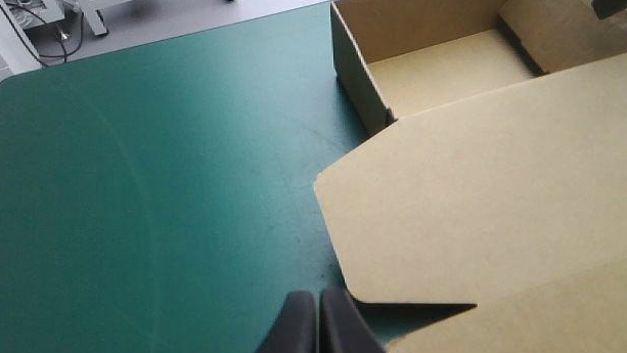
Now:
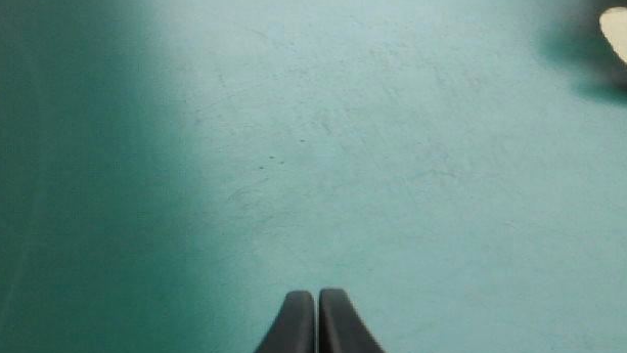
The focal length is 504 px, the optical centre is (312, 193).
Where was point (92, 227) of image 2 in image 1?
[197, 330]
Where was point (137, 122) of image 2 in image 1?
[222, 227]
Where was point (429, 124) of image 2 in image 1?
hidden
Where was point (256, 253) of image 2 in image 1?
out of view
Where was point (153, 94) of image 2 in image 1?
[233, 199]
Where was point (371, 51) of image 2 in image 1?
hidden
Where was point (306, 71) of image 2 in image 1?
hidden
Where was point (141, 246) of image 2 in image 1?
[234, 348]
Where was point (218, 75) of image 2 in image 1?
[284, 178]
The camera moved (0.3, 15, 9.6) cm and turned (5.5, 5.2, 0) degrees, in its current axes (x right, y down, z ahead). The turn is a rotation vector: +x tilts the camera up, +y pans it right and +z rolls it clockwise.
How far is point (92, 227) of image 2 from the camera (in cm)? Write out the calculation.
Same point in image 1: (197, 330)
Lens distortion: small
With the camera's turn undone = (197, 330) rotated by (-5.5, -5.2, 0) degrees = (143, 388)
Parallax in y = 388 - 227 = 161 px
Pixels from centre = 388 - 193 = 195 px
Depth = (focal length * move down - pixels from centre * move ahead) / parallax = (504 * 15 - 195 * 9.6) / 161 = (7560 - 1872) / 161 = 5688 / 161 = 35.3 cm
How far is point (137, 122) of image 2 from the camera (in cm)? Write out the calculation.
Same point in image 1: (222, 227)
Lens distortion: small
With the camera's turn undone = (222, 227) rotated by (-5.5, -5.2, 0) degrees = (173, 277)
Parallax in y = 277 - 122 = 155 px
Pixels from centre = 277 - 193 = 84 px
Depth = (focal length * move down - pixels from centre * move ahead) / parallax = (504 * 15 - 84 * 9.6) / 155 = (7560 - 806.4) / 155 = 6753.6 / 155 = 43.6 cm
